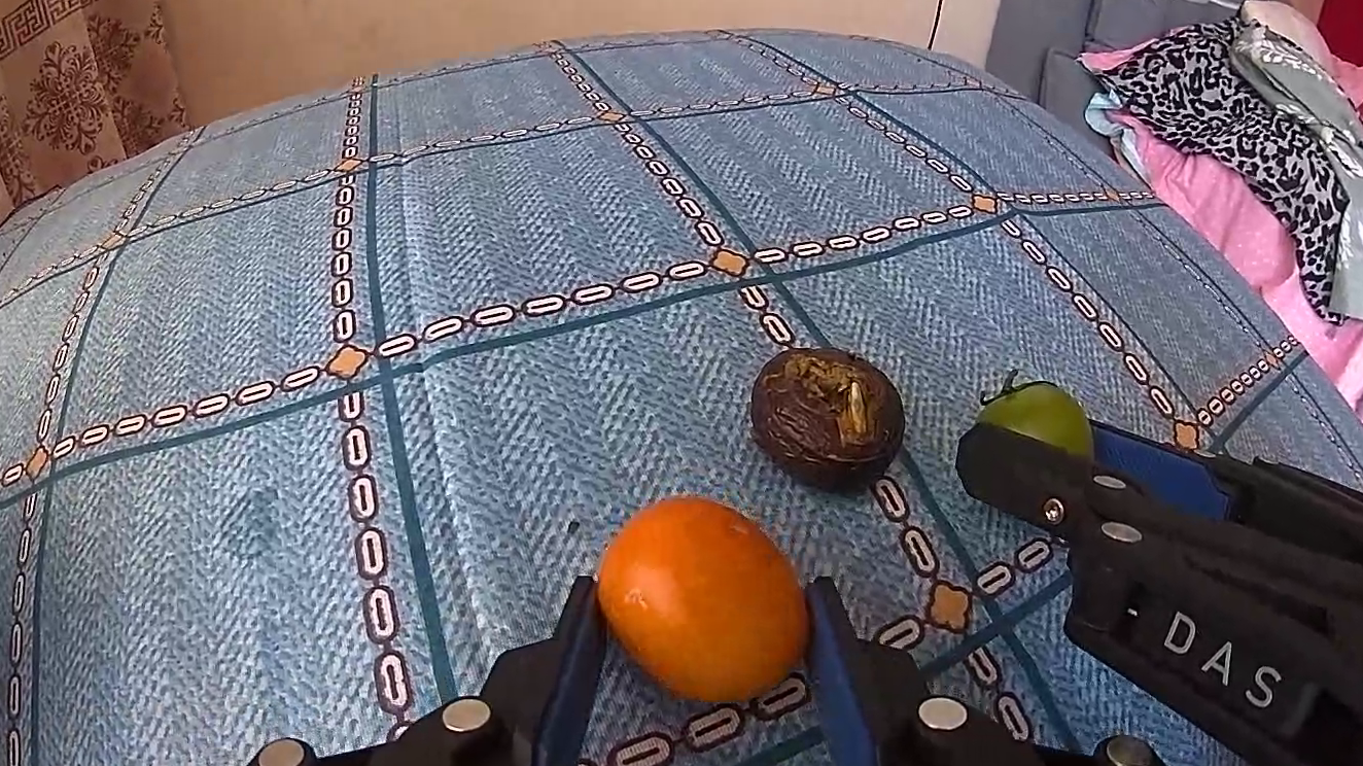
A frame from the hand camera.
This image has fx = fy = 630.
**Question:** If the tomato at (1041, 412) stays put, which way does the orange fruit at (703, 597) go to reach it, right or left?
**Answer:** Right.

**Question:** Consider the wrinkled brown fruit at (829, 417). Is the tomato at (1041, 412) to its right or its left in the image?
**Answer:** Right.

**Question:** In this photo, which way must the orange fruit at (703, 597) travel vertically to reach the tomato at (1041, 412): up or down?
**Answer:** Up.

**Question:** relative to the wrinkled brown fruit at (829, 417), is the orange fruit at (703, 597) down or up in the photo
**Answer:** Down.

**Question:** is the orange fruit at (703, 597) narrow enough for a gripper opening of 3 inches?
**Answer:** Yes.

